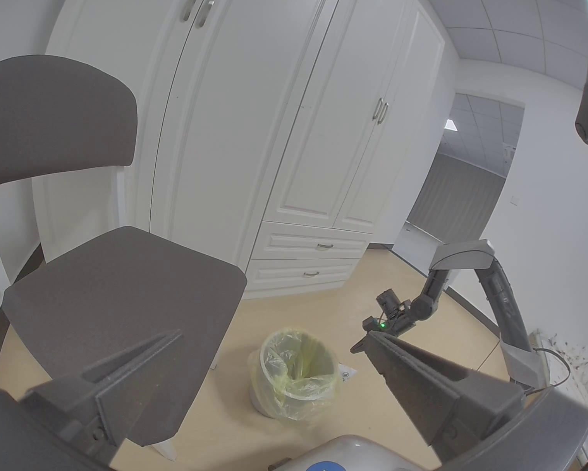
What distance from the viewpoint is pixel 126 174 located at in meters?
0.440

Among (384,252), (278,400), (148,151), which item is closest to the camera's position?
(278,400)

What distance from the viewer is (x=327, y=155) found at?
77.4 cm

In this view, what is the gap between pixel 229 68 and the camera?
1.457 feet

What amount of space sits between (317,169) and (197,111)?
489mm

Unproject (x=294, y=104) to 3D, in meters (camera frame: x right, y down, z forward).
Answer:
(0.009, -0.438, 0.599)

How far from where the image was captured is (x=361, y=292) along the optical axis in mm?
1465

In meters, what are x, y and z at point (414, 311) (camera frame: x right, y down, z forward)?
(0.285, 0.176, 0.418)

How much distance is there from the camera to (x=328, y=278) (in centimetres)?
124.9

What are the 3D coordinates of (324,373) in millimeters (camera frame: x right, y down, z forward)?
(99, 417, 537)

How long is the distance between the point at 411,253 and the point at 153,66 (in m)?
3.624

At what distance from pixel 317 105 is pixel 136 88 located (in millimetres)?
576

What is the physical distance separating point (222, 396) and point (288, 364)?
24.8cm

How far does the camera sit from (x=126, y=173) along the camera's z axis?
1.440ft

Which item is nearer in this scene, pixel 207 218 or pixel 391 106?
pixel 207 218

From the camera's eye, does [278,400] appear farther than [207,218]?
No

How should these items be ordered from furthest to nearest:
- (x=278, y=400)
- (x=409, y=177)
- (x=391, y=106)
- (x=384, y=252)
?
(x=384, y=252)
(x=409, y=177)
(x=391, y=106)
(x=278, y=400)

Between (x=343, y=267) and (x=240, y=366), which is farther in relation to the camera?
(x=343, y=267)

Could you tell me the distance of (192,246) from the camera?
669mm

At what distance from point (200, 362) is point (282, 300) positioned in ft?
2.837

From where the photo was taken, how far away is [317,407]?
0.410 metres

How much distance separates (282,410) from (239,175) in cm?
68.7

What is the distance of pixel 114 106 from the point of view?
0.273 meters
